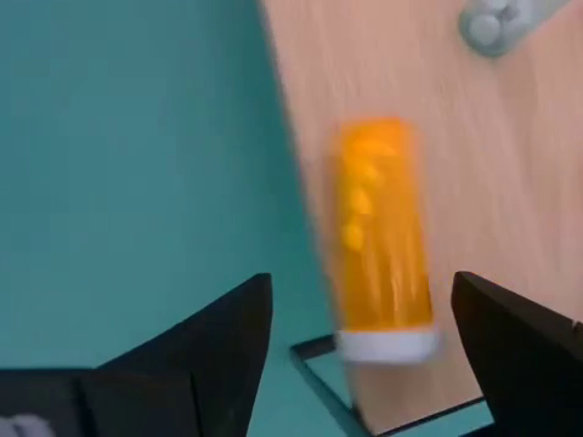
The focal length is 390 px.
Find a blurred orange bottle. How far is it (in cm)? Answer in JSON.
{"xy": [383, 237], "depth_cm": 10.7}
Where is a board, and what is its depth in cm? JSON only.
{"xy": [541, 219], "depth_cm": 13.6}
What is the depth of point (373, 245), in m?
0.11
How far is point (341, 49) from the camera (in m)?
0.13
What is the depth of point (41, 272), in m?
0.23
